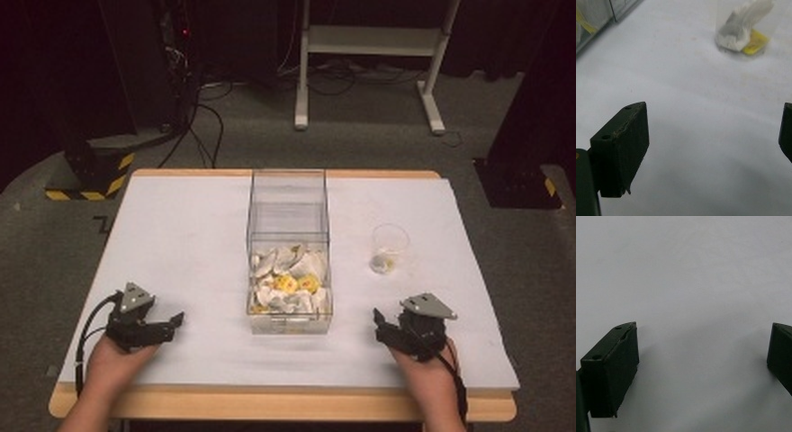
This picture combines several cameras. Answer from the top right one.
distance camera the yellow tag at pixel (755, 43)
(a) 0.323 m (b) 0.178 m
b
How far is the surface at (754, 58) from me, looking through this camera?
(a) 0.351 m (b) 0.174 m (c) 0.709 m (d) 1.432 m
b
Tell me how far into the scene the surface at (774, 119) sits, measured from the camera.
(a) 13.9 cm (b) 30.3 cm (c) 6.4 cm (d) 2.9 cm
a
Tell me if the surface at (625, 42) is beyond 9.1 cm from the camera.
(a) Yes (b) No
a
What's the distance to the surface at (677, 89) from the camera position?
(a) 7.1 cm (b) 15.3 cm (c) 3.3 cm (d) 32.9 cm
b
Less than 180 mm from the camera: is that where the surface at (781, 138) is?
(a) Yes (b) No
a
